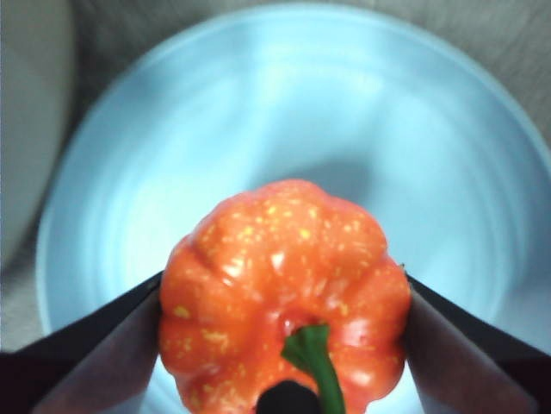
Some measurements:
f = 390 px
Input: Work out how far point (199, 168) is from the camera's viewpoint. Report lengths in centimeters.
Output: 17 centimeters
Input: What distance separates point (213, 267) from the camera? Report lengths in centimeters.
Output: 10 centimeters
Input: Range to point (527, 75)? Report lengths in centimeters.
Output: 17 centimeters
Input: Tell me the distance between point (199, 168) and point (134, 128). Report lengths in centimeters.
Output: 3 centimeters
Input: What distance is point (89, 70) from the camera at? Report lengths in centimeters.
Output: 18 centimeters
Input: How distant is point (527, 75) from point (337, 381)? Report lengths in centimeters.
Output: 15 centimeters
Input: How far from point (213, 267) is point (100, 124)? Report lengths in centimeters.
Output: 9 centimeters
